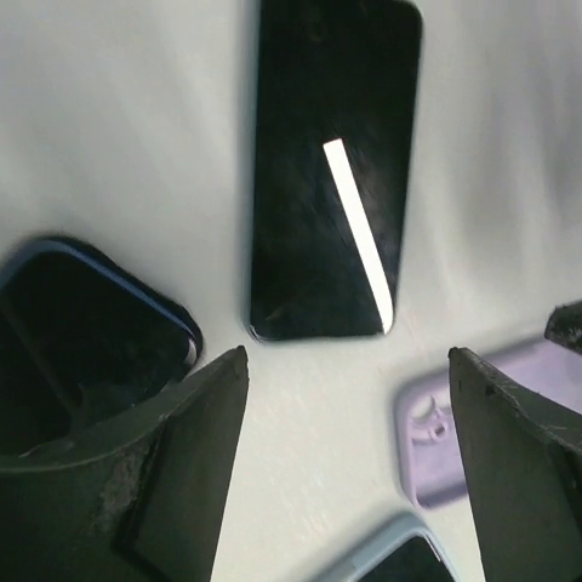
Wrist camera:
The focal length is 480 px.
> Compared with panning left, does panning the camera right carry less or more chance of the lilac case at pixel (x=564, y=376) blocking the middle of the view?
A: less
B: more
B
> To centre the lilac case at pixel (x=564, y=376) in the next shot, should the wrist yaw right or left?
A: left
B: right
B
